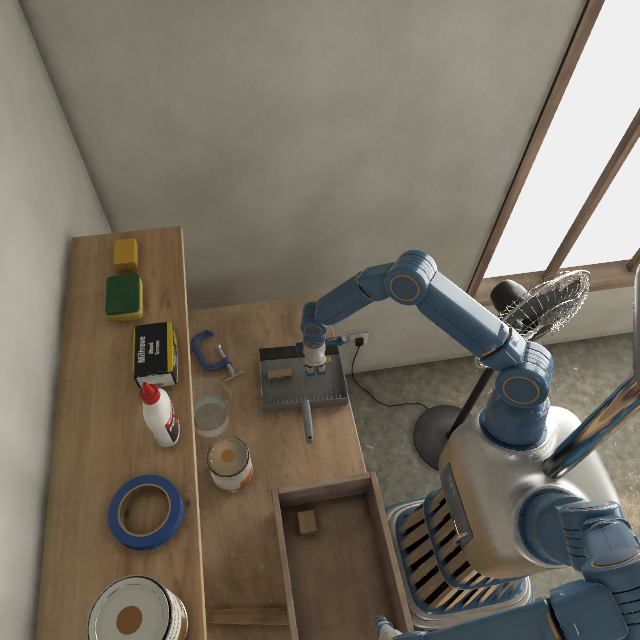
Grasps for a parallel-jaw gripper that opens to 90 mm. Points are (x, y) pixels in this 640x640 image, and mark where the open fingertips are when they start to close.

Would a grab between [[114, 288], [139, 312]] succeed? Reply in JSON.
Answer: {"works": false, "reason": "too_narrow"}

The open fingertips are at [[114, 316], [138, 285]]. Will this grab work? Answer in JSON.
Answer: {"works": false, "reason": "too_narrow"}

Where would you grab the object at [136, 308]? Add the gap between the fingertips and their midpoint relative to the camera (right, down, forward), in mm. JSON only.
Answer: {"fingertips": [[104, 301], [148, 298]], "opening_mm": 86, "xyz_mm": [-392, -40, 1115]}

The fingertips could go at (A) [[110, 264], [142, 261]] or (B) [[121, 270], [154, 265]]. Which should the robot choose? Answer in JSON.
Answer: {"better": "A", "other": "finger_hits_object"}

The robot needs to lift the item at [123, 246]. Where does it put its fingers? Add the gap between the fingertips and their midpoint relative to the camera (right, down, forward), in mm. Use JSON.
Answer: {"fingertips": [[111, 258], [143, 255]], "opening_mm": 66, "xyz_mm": [-414, -135, 1182]}

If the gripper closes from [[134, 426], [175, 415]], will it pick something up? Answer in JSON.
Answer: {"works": false, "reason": "misses"}

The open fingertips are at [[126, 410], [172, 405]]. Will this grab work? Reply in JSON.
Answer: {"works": false, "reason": "misses"}

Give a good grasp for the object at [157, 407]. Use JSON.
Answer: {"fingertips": [[137, 403], [162, 385]]}

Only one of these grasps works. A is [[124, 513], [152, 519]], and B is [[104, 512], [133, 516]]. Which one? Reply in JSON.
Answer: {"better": "B", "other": "too_narrow"}

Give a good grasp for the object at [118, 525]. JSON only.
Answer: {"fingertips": [[160, 501], [180, 483]]}

